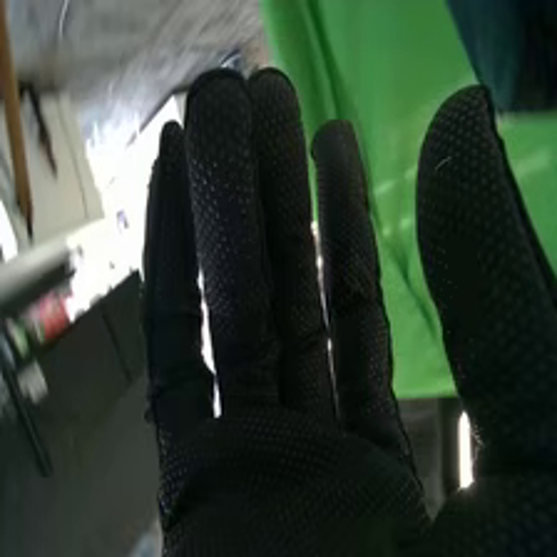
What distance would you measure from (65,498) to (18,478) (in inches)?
3.24

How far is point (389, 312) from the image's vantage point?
1.34 meters

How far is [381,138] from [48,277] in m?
1.17

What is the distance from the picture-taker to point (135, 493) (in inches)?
26.45

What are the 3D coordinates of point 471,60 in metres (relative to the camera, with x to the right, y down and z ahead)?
(0.469, -0.300, 0.687)

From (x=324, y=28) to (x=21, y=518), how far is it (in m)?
1.33

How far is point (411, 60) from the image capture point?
1.09 m

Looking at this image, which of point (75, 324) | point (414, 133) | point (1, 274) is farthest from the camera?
point (414, 133)

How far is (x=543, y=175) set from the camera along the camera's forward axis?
1006 millimetres

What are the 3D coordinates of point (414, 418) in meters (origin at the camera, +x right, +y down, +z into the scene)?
(1.226, 0.740, 2.582)

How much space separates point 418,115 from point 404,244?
31.6 centimetres

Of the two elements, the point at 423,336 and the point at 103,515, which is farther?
the point at 423,336

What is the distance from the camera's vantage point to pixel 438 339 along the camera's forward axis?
1.27 m

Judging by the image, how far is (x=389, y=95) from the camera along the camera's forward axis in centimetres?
115.8

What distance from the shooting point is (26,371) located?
568mm

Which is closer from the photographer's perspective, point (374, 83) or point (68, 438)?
point (68, 438)

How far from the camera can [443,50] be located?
1.04 meters

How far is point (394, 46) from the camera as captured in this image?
3.621 feet

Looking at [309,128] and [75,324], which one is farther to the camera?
[309,128]

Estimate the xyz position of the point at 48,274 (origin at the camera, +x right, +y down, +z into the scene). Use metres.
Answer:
(-0.492, -0.002, 0.589)

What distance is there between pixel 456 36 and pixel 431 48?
3.17 inches

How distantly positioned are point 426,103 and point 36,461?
4.372 feet

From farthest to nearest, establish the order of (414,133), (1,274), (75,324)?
1. (414,133)
2. (75,324)
3. (1,274)
